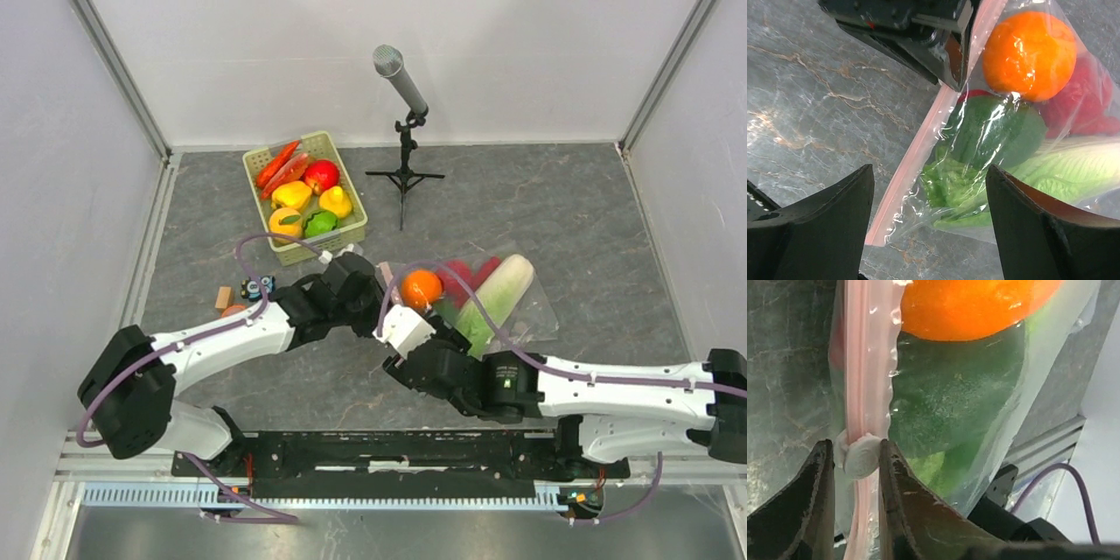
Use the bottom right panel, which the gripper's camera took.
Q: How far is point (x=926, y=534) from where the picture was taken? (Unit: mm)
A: approx. 78 mm
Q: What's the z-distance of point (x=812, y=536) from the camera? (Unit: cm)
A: approx. 7.7 cm
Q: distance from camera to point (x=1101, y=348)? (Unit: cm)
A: approx. 65.5 cm
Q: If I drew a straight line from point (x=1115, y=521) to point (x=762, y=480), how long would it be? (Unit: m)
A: approx. 0.609 m
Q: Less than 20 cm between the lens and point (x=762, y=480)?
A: nope
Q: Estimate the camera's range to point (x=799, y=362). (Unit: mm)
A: approx. 245 mm
